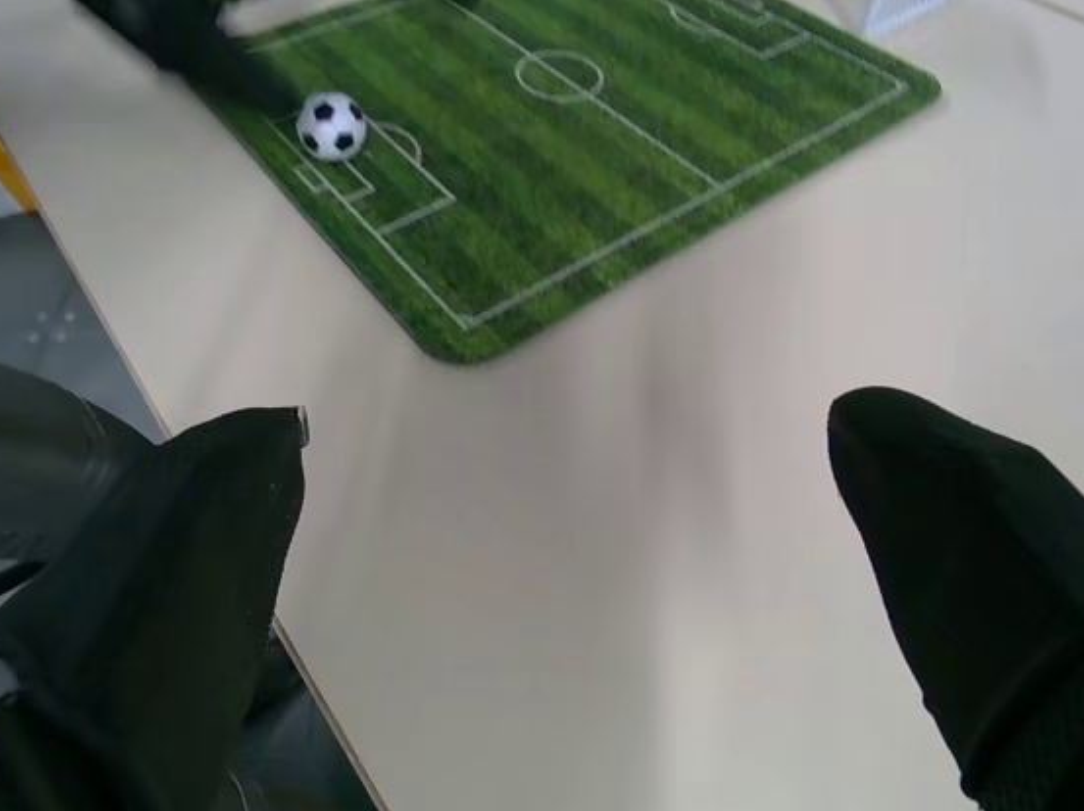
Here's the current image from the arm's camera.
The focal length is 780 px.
What does the soccer ball measure across, in centimeters? roughly 2.3 centimetres
